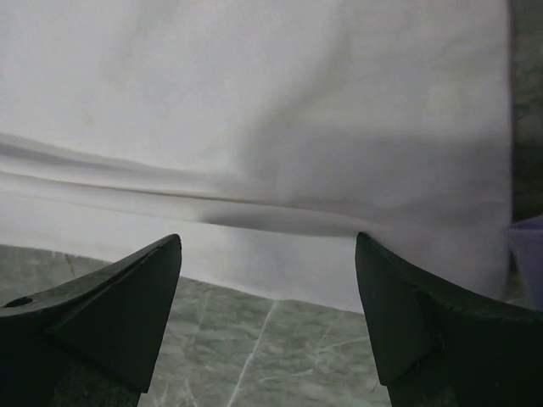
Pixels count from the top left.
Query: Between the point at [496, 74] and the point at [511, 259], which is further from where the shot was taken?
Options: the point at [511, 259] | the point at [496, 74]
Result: the point at [511, 259]
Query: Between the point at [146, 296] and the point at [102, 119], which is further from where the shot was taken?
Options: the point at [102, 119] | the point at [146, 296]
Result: the point at [102, 119]
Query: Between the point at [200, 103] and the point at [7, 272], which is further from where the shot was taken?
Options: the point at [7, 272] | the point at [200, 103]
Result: the point at [7, 272]
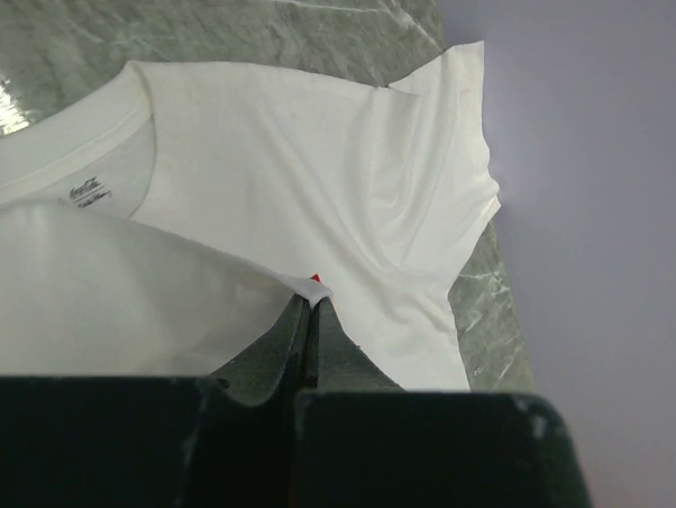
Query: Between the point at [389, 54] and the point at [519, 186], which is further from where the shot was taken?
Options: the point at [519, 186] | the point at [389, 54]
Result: the point at [519, 186]
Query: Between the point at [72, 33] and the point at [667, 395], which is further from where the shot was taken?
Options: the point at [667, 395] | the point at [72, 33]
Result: the point at [667, 395]
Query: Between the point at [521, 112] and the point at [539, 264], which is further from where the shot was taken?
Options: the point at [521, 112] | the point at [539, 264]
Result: the point at [539, 264]
